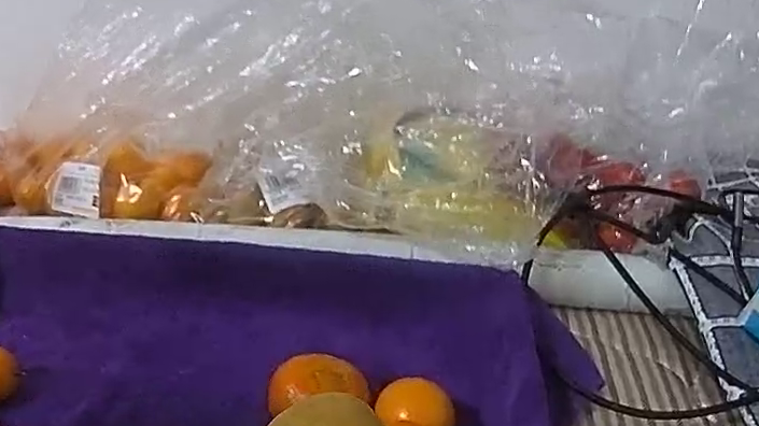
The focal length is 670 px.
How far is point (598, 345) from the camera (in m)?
0.334
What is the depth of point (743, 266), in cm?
32.1
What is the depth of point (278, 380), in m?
0.279
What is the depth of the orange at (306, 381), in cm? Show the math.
Physical span ≈ 4.0 cm
Endpoints: (268, 387), (361, 374)
Span in the image = √((361 - 268)² + (387 - 374)²) = 94 px
Depth = focal length · physical span / span in the image = 670 · 4.0 / 94 = 28.5 cm
